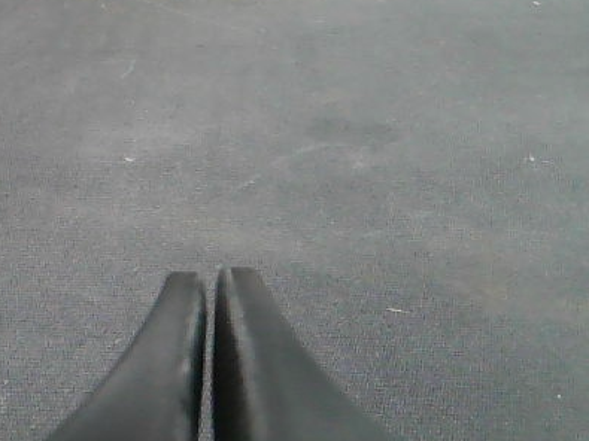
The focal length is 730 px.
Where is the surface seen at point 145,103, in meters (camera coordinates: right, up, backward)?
(-0.119, 0.094, -0.579)

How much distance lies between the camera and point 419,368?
1.148 ft

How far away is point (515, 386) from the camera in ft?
1.135

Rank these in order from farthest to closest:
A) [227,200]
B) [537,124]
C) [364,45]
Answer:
[364,45] → [537,124] → [227,200]

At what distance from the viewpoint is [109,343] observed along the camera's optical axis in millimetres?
345

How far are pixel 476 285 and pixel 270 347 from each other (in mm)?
327

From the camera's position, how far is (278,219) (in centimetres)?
44.5

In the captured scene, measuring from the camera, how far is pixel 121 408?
0.078 metres

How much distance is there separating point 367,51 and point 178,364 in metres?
0.655

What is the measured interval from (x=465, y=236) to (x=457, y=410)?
0.136 metres

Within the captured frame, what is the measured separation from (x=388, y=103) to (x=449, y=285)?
0.239 metres

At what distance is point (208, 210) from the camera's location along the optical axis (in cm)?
44.8

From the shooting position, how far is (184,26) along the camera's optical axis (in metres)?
0.750

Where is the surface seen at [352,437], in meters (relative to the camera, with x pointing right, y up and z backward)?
(0.005, -0.021, -0.076)

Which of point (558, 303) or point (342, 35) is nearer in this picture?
point (558, 303)

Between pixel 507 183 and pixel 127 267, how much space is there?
25.6 cm

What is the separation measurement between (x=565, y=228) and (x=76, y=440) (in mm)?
426

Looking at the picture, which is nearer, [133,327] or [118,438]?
[118,438]

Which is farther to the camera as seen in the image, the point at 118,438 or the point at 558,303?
the point at 558,303

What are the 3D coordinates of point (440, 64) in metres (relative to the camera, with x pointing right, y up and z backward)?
(0.135, 0.145, -0.687)

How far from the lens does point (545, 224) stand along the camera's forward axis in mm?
461

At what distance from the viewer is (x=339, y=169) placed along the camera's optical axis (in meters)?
0.503

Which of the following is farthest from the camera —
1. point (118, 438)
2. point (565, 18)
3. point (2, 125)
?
point (565, 18)
